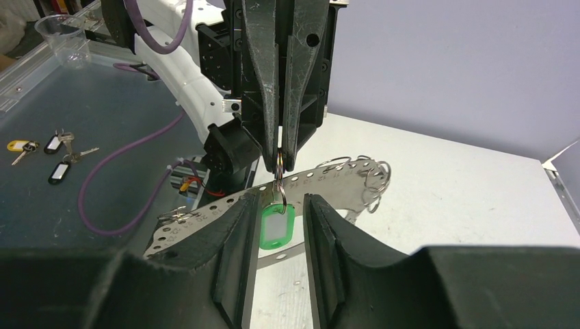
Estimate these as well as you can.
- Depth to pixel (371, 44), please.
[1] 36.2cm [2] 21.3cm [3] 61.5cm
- [3]
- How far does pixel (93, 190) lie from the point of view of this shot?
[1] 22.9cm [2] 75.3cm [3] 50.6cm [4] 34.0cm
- [3]
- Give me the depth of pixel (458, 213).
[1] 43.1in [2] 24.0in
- [2]
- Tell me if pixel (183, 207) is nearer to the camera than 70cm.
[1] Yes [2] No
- [1]
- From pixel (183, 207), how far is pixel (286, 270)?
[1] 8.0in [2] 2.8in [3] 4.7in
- [1]
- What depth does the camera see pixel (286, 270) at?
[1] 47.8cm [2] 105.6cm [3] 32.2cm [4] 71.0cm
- [1]
